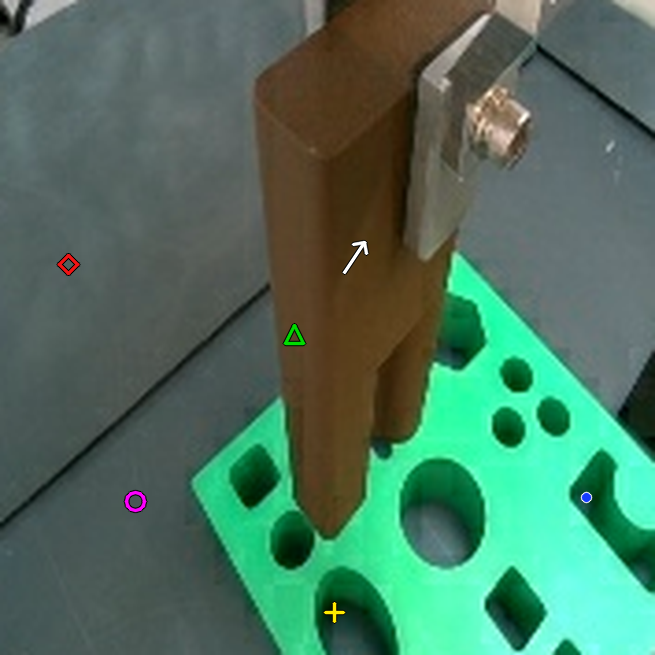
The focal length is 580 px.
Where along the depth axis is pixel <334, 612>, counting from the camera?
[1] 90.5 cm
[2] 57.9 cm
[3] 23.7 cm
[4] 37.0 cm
4
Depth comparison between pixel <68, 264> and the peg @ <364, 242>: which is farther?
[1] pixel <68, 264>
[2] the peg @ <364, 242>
1
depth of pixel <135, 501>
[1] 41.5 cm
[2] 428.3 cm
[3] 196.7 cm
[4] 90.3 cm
1
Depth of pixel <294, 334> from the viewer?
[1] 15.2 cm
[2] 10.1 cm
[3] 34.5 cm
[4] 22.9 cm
1
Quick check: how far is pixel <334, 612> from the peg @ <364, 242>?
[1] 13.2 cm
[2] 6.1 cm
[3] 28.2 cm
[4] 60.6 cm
3
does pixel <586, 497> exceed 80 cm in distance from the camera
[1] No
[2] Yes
1
